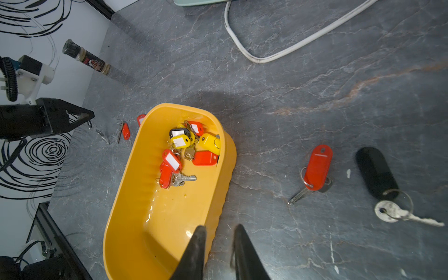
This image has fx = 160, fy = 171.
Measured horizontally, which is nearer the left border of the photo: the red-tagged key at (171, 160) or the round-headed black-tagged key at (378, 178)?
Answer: the red-tagged key
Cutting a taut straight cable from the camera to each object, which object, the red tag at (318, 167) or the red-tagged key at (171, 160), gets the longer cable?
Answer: the red-tagged key
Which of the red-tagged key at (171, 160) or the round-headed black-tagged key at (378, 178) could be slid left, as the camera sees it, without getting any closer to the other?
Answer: the red-tagged key
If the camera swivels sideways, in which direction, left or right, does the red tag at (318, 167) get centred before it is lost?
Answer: right
